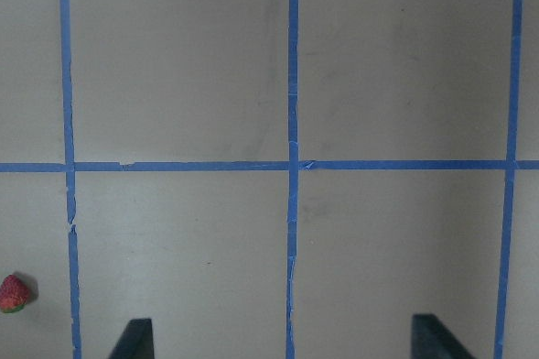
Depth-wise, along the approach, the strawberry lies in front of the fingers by 28.0cm.
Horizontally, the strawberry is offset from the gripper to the left.
